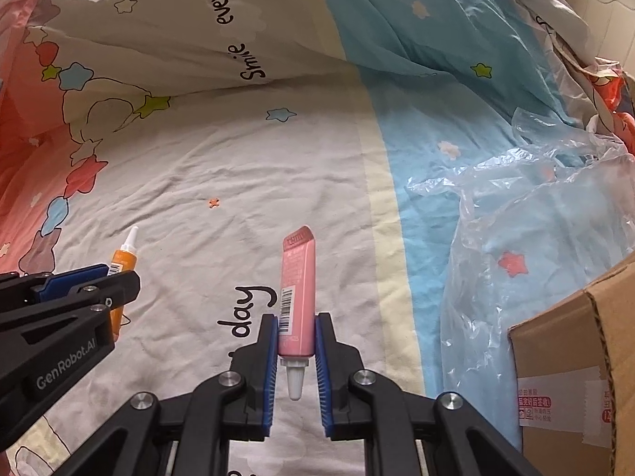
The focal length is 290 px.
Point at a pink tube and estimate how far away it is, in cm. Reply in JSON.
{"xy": [297, 271], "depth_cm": 12.3}
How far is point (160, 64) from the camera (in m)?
0.29
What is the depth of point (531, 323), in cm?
15.3
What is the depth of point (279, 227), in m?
0.24
